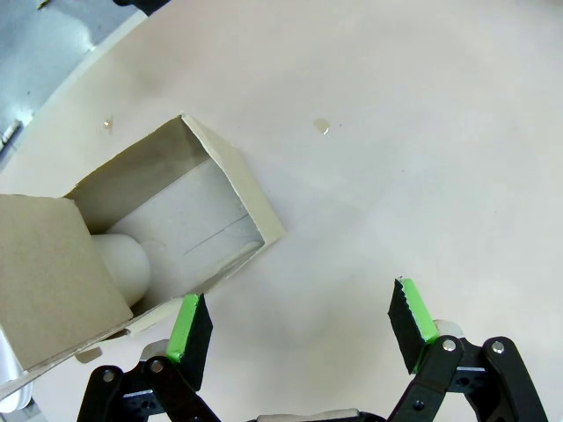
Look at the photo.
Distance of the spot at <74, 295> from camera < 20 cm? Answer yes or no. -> Yes.
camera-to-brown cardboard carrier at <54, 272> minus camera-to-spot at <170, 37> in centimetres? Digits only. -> -14
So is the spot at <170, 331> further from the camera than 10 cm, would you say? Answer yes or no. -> Yes.
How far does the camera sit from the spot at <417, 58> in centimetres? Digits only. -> 23
